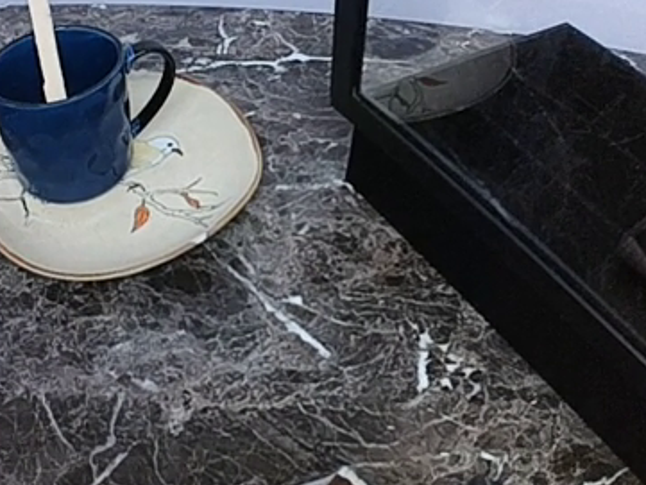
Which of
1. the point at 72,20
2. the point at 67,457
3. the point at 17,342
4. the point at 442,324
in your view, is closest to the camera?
the point at 67,457

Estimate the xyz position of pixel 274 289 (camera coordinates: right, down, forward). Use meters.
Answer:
(-0.029, 0.028, 0.364)

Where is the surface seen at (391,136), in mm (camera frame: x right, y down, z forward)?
(39, -60, 348)

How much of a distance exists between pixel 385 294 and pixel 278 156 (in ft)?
0.445

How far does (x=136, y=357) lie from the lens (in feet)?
1.056

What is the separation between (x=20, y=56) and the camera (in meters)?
0.347

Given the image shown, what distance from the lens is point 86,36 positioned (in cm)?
35.9

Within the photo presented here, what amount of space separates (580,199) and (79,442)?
320mm

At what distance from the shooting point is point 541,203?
1.167 ft

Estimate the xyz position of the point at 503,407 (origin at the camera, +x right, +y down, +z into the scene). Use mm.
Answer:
(101, 93, 326)

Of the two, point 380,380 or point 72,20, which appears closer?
point 380,380

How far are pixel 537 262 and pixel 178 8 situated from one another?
0.439 m

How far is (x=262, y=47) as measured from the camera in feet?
1.748

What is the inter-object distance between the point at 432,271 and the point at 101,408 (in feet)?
0.704

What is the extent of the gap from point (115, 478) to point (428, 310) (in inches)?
7.93

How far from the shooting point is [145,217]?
1.232ft

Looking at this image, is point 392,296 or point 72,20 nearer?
point 392,296

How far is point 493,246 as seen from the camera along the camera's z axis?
1.053 feet

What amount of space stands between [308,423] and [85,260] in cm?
16.0

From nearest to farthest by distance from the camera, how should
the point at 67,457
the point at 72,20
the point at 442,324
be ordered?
1. the point at 67,457
2. the point at 442,324
3. the point at 72,20

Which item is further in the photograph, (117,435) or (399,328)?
(399,328)

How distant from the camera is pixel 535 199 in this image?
356 mm

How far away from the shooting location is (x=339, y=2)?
0.304 meters
